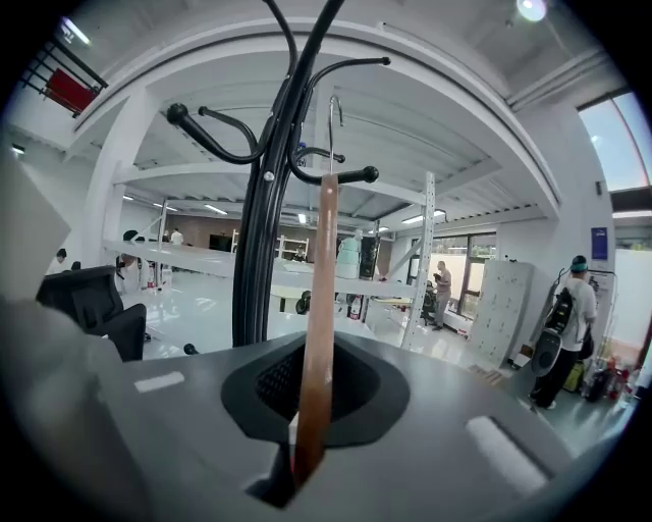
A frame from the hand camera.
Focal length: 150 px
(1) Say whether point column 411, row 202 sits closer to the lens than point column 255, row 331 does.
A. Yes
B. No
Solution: B.
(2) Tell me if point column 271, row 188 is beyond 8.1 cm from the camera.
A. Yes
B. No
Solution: A.
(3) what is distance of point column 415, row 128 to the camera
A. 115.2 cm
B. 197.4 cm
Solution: A.
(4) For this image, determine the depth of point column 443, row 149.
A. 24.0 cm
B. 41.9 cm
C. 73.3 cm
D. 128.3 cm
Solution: D.
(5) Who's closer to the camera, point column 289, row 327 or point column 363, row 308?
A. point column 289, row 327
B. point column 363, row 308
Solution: A.
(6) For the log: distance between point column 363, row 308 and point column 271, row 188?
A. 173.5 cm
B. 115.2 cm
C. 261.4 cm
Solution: B.
